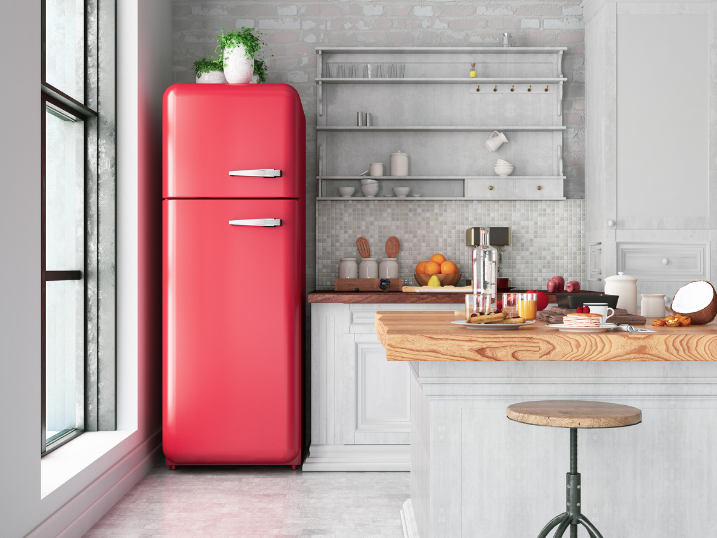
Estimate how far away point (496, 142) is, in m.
3.783
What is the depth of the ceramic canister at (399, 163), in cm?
375.4
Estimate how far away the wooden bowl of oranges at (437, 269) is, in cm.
367.4
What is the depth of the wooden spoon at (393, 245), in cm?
378.9
